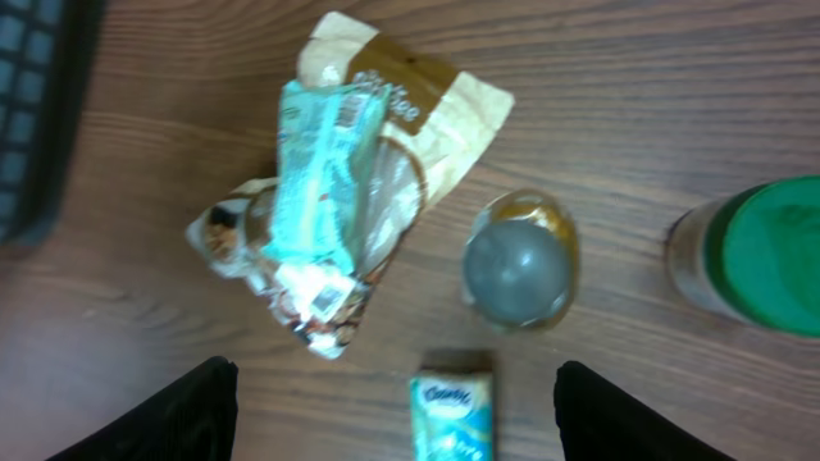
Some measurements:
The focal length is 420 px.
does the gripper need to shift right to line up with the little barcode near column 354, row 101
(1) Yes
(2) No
2
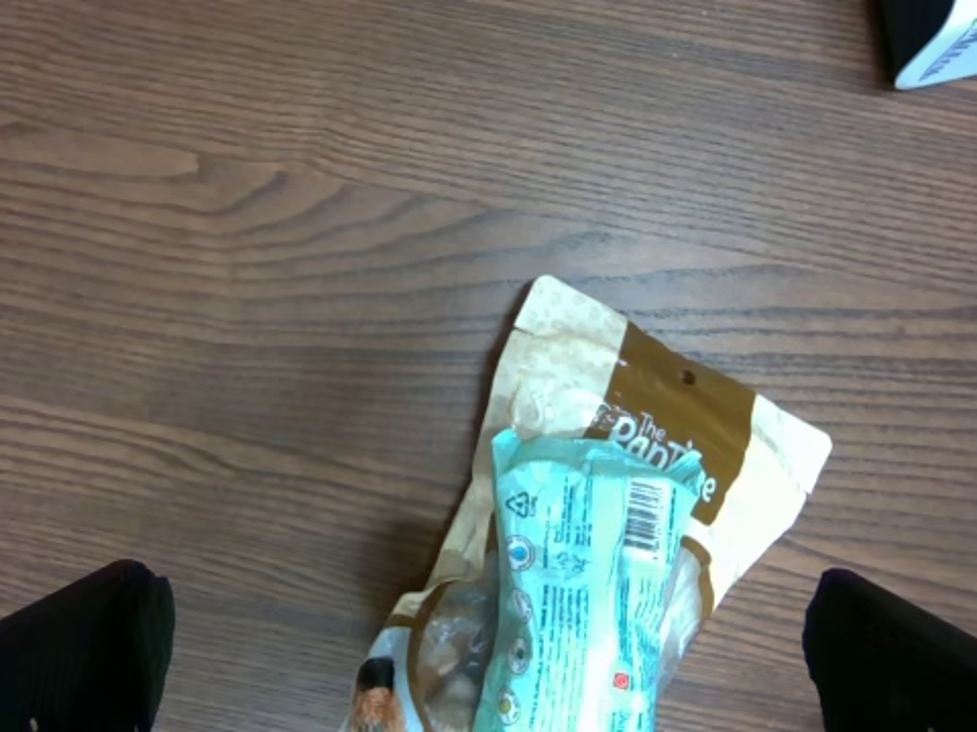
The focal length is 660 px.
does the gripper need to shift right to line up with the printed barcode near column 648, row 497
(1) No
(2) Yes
2
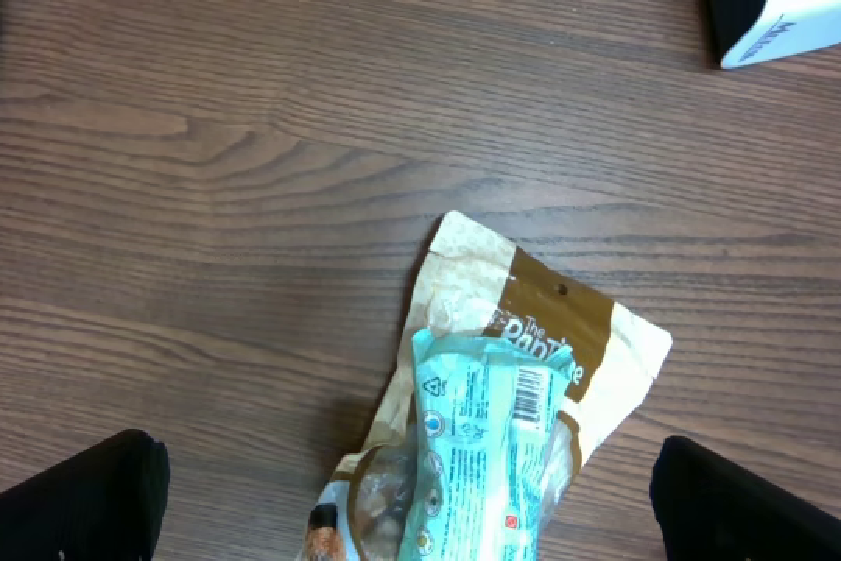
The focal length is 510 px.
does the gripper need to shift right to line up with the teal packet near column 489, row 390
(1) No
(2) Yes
2
